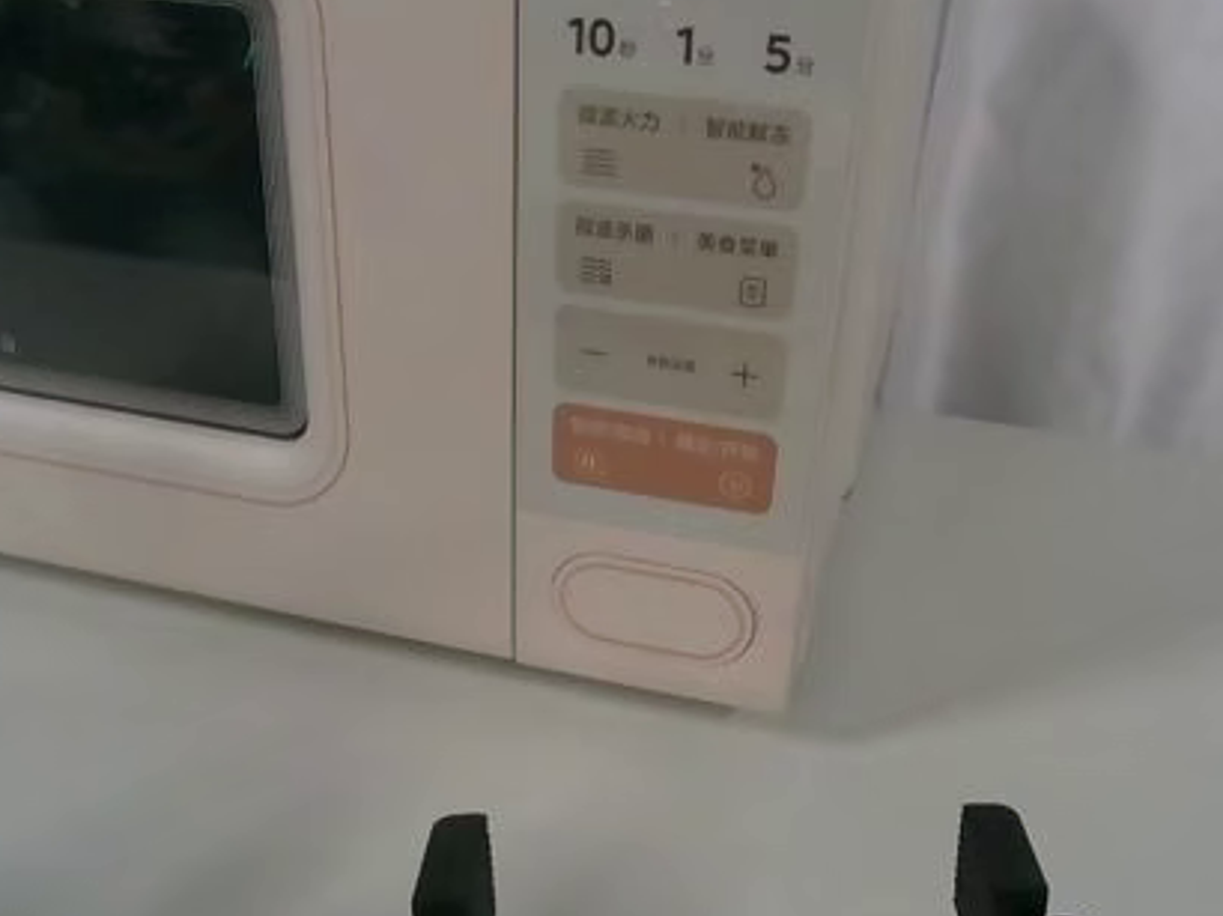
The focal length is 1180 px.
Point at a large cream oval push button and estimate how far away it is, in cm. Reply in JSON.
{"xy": [627, 604], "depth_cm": 32.8}
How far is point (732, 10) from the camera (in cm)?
25.5
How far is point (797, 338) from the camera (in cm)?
28.4
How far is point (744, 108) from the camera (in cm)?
26.3
